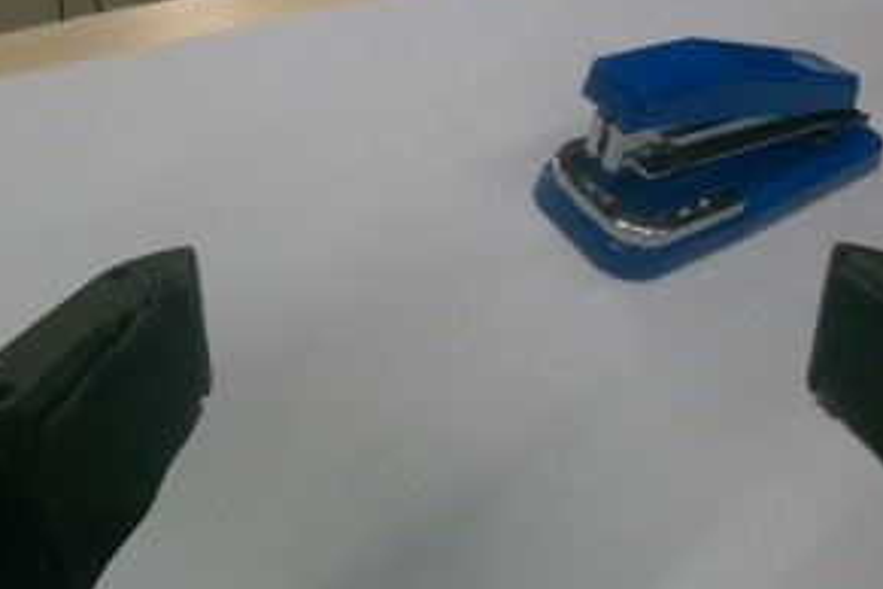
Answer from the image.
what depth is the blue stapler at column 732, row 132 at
21.8 cm
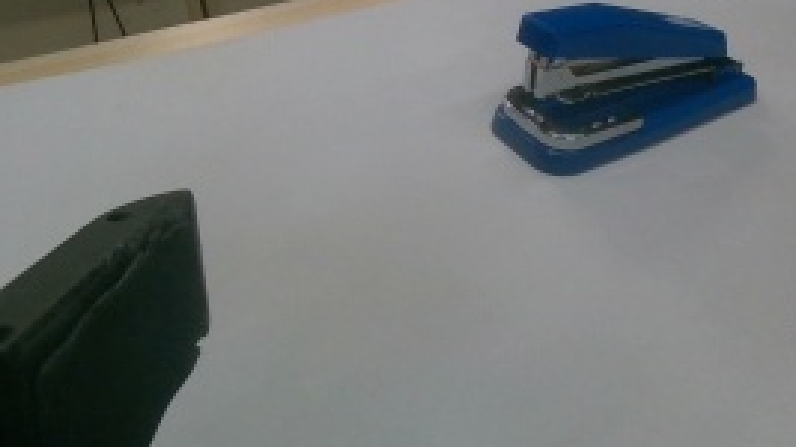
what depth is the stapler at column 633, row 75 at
29.4 cm
